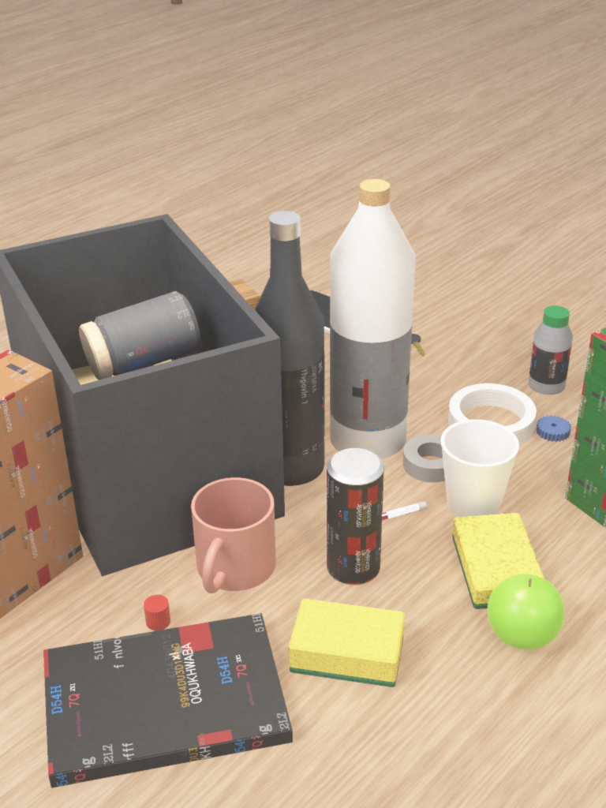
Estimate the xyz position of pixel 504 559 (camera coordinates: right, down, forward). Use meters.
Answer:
(0.194, 0.150, 1.080)

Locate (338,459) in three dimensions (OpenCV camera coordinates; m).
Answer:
(0.033, 0.052, 1.037)

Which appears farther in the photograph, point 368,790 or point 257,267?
point 257,267

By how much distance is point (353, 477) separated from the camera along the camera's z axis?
1015 mm

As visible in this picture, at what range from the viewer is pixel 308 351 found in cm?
112.6

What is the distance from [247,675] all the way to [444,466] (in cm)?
31.0

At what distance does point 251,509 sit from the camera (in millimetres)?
1123

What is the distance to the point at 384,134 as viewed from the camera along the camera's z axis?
80.06 inches

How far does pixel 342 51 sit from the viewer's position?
242.0cm

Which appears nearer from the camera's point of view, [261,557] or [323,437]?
[261,557]

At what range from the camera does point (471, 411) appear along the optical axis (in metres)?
1.327

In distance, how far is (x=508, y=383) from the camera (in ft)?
4.505

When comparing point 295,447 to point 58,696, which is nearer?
point 58,696

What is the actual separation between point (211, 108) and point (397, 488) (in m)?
1.181

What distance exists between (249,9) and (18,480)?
1965 mm

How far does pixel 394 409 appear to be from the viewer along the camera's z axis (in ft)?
4.014

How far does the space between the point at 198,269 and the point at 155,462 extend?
0.779ft
